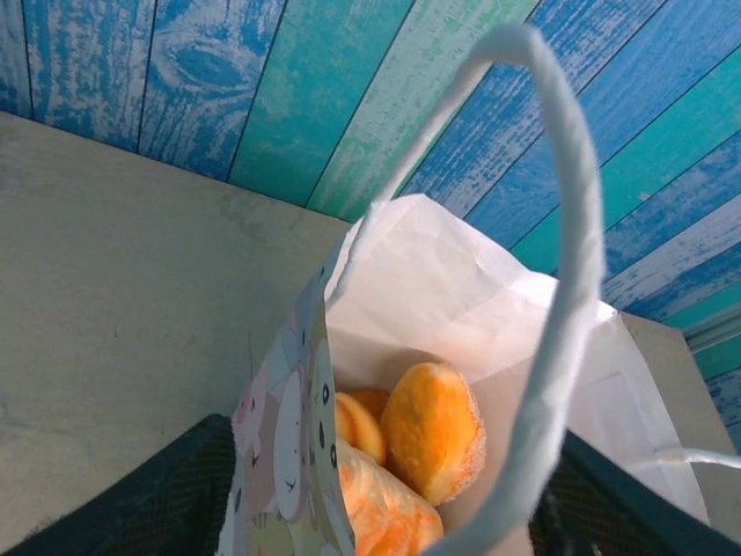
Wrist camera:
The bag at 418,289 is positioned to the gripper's right.
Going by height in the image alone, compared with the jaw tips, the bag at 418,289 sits higher.
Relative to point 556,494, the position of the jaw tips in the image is higher.
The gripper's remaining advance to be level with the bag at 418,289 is 5 inches.
